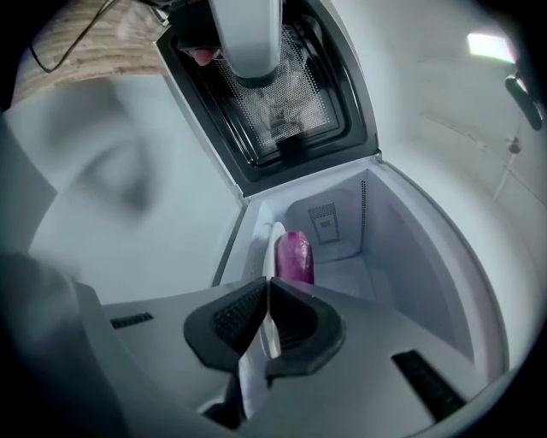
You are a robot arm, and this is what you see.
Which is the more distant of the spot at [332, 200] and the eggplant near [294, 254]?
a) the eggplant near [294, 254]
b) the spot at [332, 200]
b
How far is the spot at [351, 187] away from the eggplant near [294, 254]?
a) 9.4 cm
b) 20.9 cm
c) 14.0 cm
c
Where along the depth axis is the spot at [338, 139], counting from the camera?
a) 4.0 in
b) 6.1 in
b
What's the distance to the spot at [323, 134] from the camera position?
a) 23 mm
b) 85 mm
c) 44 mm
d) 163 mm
d
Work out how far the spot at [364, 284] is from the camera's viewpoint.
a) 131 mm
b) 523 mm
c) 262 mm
c
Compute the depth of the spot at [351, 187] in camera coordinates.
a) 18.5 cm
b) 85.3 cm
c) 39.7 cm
a
